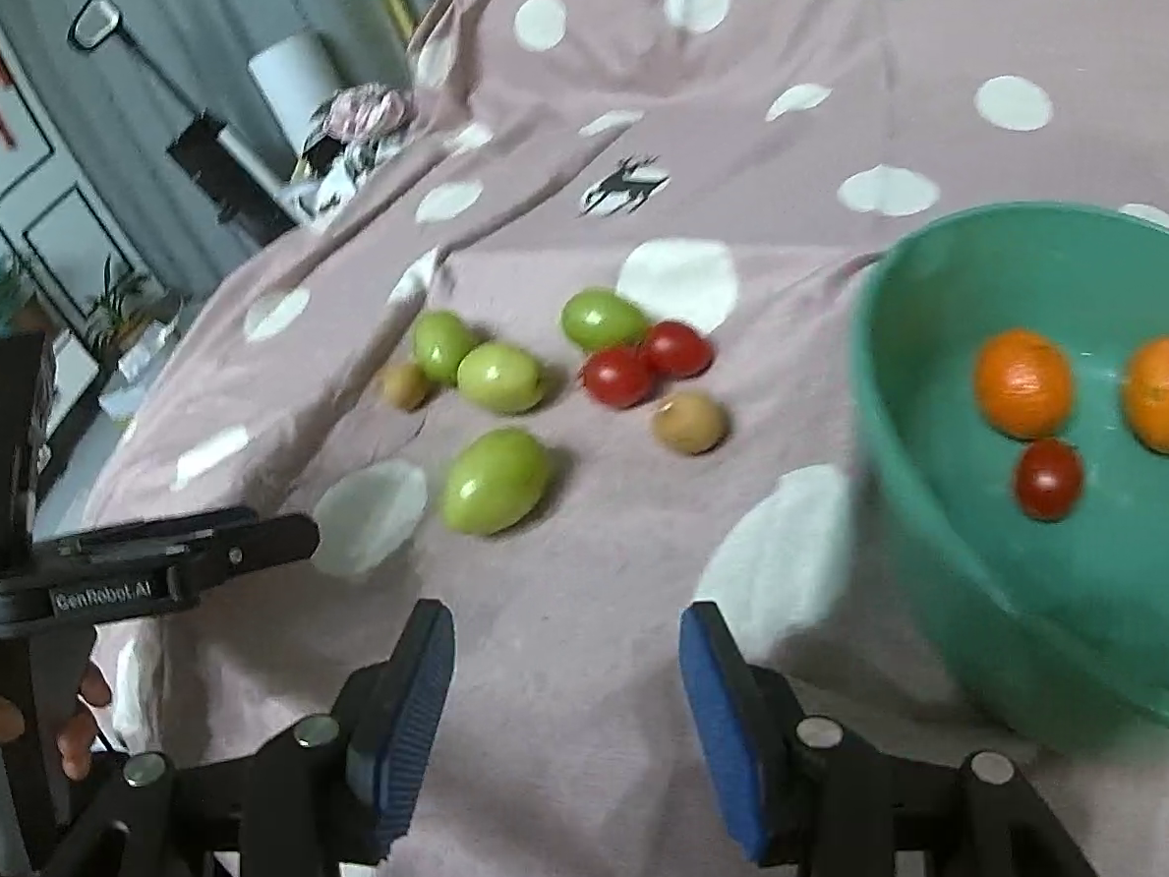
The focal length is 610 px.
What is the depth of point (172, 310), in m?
2.015
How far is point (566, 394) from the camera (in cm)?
29.7
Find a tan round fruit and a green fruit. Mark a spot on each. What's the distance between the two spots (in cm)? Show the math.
Tan round fruit: pixel (690, 423), depth ≈ 23.3 cm
Green fruit: pixel (498, 476), depth ≈ 23.5 cm
Difference in the image plane ≈ 7.8 cm
Depth difference = 23.5 - 23.3 = 0.2 cm
Straight-line distance = √(difference in the image plane² + depth difference²) = √(7.8² + 0.2²) = 7.8 cm
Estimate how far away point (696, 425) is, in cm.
23.3
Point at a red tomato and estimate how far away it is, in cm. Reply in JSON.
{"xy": [1050, 476], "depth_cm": 15.7}
